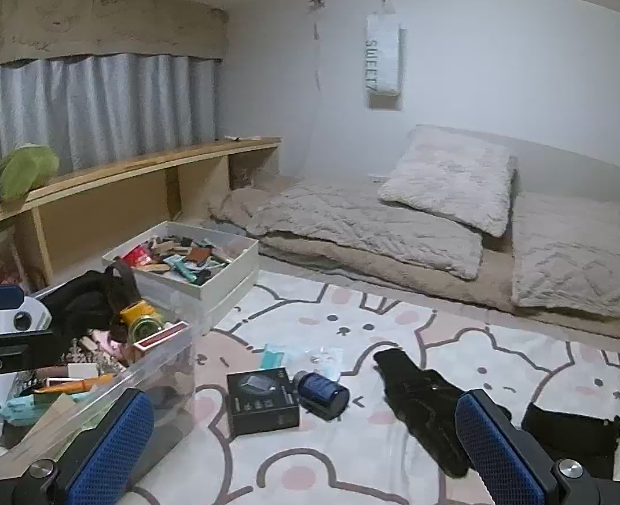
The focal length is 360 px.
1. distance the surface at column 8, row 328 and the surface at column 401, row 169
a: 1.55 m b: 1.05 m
b
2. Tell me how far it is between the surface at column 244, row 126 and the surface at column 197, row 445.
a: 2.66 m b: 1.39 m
b
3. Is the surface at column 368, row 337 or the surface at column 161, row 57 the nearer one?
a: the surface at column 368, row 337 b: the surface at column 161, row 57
a
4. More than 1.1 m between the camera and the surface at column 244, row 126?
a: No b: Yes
b
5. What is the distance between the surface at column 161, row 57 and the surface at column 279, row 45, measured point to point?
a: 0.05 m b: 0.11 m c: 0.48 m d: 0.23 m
c
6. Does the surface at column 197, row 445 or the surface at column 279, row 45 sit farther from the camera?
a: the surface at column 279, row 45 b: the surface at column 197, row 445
a
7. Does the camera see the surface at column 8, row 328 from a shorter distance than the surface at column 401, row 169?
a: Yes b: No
a
